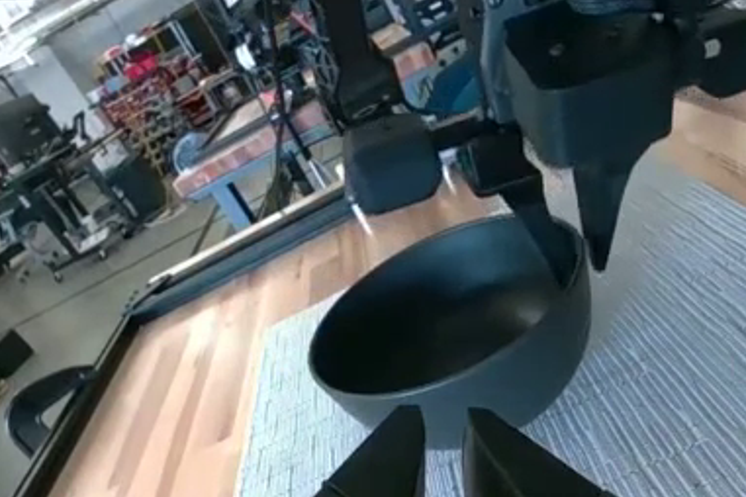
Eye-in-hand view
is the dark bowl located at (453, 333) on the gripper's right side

yes

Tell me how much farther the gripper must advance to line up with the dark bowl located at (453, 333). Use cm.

roughly 26.7 centimetres

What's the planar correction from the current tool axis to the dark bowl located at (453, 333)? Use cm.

2.5 centimetres right, 7.9 centimetres down

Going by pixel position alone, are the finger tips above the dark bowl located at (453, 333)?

no

